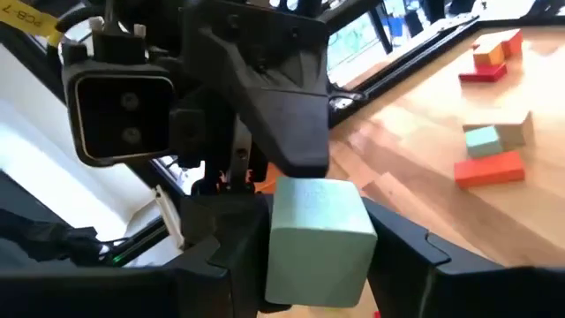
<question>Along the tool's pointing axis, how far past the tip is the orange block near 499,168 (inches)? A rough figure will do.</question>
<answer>The orange block near 499,168: 7 inches.</answer>
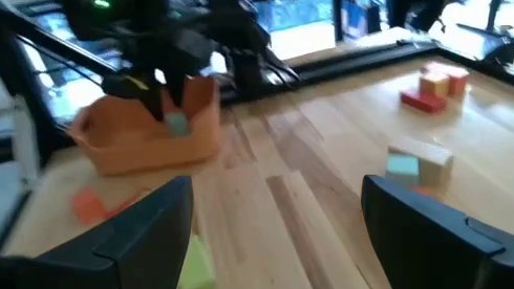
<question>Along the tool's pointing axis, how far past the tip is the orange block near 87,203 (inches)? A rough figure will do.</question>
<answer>The orange block near 87,203: 10 inches.</answer>
